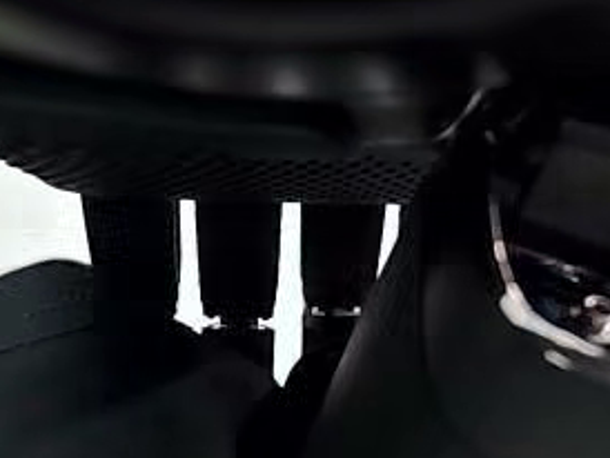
Going straight from the surface at (377, 127) to the surface at (368, 390) covers 27 millimetres.
In the real scene, the surface at (522, 185) and the surface at (591, 450) are separated by 25 millimetres, point to point.
The surface at (257, 145) appears at a camera distance of 71 millimetres.
The surface at (377, 127) has a depth from the camera of 69 millimetres.
